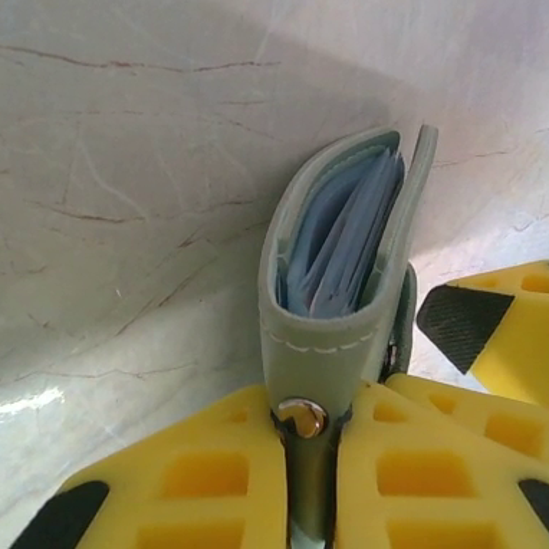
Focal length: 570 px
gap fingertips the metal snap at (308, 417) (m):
0.02
